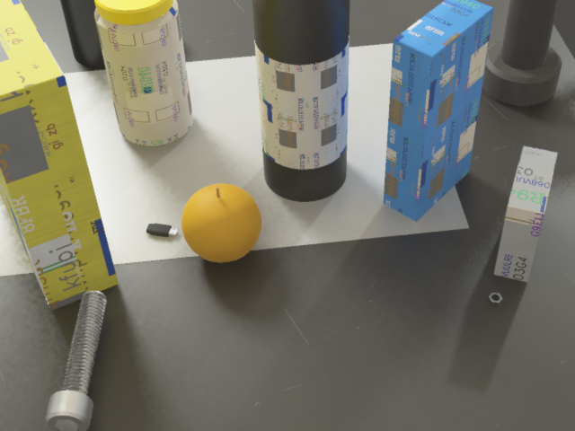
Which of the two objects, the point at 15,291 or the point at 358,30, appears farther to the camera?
the point at 358,30

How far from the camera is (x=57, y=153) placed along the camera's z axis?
25.01 inches

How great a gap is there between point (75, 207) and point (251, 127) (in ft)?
0.83

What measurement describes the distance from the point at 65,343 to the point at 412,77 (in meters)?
0.34

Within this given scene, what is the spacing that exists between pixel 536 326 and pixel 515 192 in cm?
10.6

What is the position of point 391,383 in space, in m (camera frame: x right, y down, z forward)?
(0.077, 0.125, 0.675)

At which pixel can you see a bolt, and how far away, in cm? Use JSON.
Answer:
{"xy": [78, 369], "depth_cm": 66.3}

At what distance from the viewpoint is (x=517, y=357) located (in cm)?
68.7

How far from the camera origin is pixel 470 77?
0.73 meters

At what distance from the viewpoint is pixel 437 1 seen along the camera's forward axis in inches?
40.45

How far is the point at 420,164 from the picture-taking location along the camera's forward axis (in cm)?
74.0

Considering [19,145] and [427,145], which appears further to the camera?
[427,145]

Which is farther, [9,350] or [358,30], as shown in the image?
[358,30]

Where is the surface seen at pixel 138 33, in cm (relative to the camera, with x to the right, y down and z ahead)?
(-12.6, -15.4, 77.1)

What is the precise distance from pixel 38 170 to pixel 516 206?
1.154 ft

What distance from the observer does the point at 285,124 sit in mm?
750

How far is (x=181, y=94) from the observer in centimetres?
84.0

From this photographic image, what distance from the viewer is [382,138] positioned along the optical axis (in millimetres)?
866
